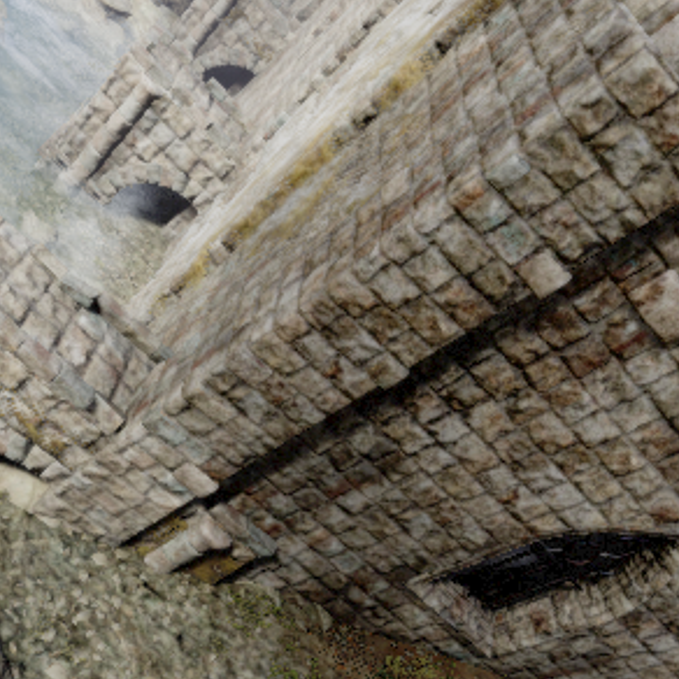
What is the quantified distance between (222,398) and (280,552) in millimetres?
3065

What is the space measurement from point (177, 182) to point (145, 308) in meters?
4.49

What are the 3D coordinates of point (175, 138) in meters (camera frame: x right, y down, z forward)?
(-3.71, -4.34, 16.71)

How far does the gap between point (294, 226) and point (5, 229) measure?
13.4 ft

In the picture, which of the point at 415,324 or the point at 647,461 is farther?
the point at 647,461

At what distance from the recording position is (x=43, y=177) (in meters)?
17.0

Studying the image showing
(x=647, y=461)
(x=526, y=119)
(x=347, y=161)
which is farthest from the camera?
(x=347, y=161)

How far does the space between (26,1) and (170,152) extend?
10178mm

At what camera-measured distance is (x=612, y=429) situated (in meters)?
9.00

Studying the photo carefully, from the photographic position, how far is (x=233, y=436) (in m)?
8.91

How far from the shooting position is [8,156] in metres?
16.7

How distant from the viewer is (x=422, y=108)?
34.8 feet

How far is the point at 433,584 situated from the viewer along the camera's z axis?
10826 millimetres

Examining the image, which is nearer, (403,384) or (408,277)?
(408,277)

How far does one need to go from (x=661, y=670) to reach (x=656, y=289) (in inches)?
260

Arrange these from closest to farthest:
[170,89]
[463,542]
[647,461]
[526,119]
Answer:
[526,119]
[647,461]
[463,542]
[170,89]

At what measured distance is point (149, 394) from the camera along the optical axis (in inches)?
372

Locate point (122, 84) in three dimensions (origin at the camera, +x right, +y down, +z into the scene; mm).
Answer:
(-4729, -5359, 16143)

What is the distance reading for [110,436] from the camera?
30.3 ft

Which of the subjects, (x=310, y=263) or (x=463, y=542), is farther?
(x=463, y=542)

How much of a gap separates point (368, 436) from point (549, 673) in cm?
550

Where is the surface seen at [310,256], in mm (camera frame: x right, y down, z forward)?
(-396, -890, 8749)

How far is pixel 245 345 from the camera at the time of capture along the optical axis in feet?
27.2
